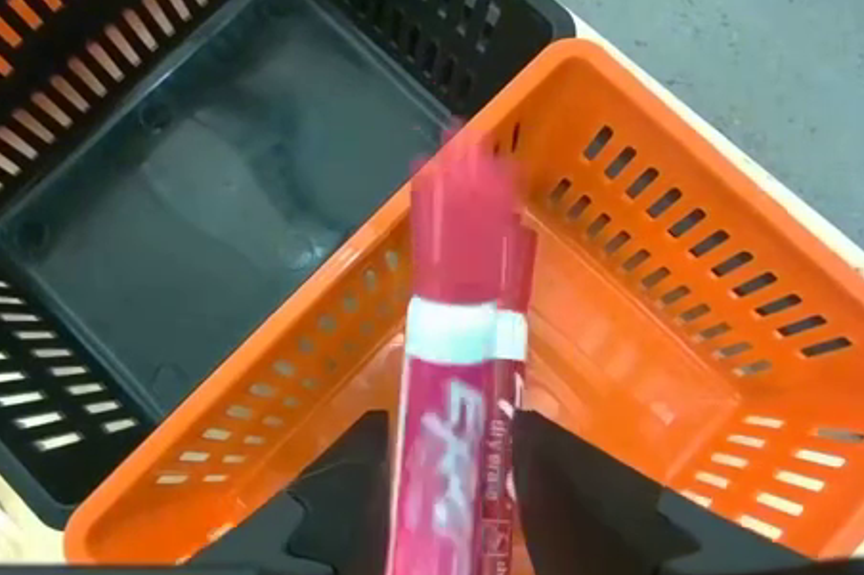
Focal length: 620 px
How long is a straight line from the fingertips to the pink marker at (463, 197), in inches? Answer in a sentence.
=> From the end effector fingertips to the pink marker at (463, 197) it is 1.6 inches.
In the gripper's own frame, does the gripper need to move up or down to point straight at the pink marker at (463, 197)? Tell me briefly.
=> Go up.
